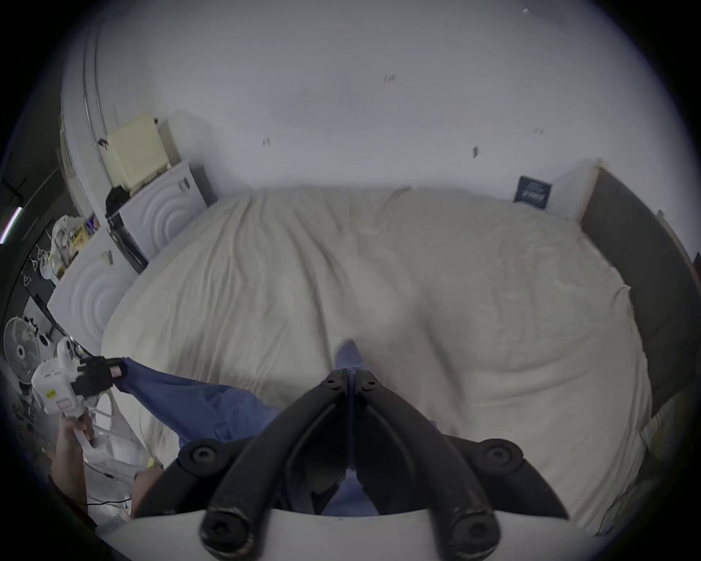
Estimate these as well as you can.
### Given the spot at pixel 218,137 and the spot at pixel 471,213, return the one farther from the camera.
The spot at pixel 218,137

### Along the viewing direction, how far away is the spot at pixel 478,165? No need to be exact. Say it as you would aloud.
Six hundred sixty-four millimetres

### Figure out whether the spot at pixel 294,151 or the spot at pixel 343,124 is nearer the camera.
The spot at pixel 343,124

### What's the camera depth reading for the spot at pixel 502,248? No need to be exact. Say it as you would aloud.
Four hundred seventy-six millimetres

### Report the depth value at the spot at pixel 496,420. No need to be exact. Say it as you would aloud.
Two hundred twenty-nine millimetres

